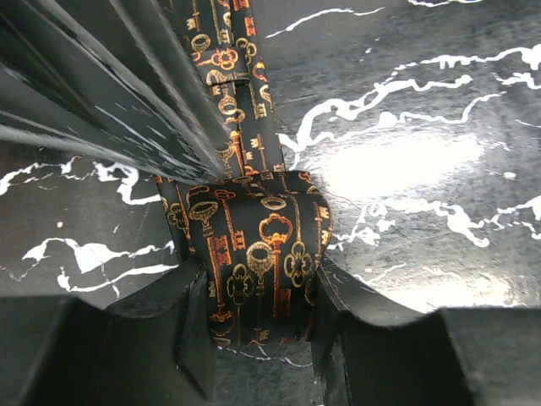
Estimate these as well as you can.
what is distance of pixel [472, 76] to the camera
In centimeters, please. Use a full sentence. The depth of pixel [472, 76] is 14.7 cm.
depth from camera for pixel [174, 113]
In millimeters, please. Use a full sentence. Pixel [174, 113] lies at roughly 87 mm from the camera.
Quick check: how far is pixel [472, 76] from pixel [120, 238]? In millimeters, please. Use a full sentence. The vector from pixel [472, 76] to pixel [120, 238] has a length of 181 mm.
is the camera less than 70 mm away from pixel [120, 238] no
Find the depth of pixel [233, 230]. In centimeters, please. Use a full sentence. Measured from the camera, pixel [233, 230] is 10.6 cm away.
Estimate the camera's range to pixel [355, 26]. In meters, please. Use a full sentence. The range from the camera to pixel [355, 26] is 0.150 m.
